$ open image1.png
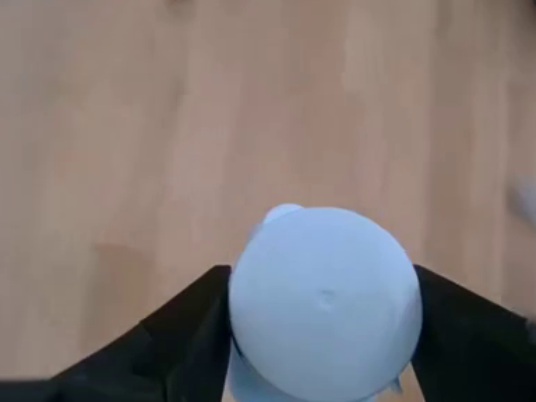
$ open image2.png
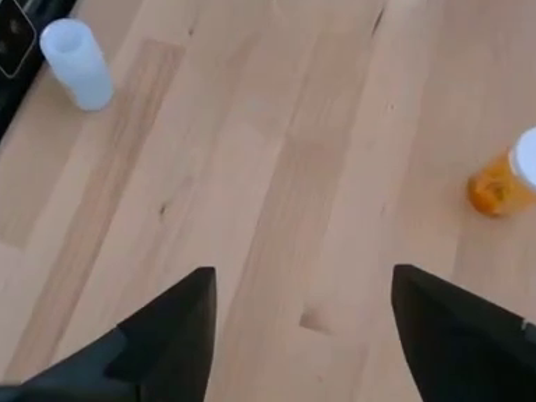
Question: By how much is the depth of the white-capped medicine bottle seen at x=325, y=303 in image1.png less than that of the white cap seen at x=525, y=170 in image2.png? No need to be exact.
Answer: 7in

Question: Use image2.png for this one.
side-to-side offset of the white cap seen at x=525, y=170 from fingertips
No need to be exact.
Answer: right: 6in

